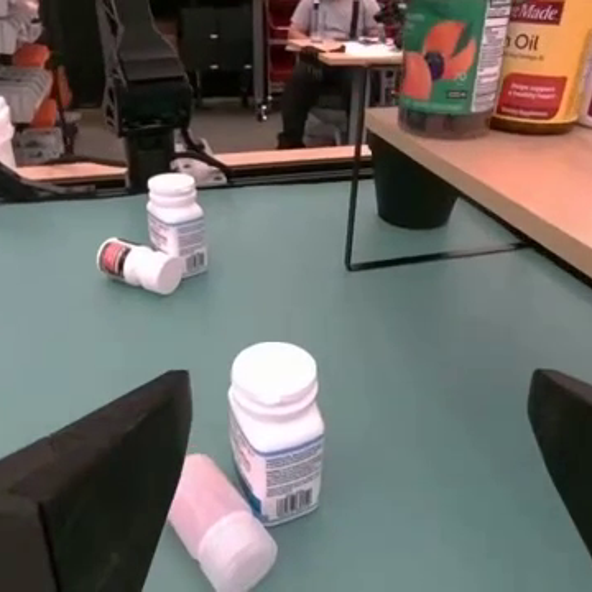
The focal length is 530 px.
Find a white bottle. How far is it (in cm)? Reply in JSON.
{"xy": [275, 413], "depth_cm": 23.5}
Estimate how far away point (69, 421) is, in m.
0.324
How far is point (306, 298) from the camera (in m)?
0.451
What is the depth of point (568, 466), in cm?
9.2
